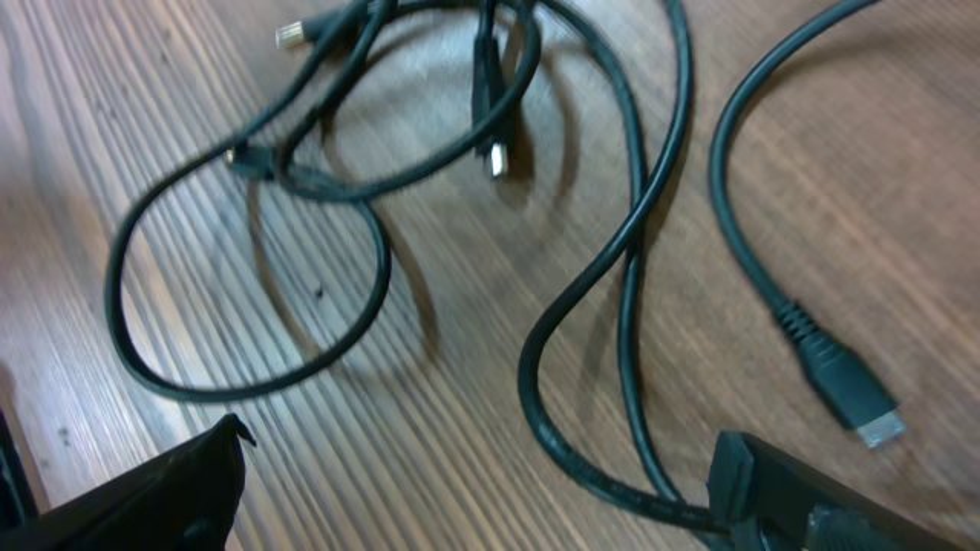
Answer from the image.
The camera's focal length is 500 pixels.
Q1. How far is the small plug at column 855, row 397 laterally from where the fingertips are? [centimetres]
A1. 10 centimetres right

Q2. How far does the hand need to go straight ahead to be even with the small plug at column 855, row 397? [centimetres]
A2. 4 centimetres

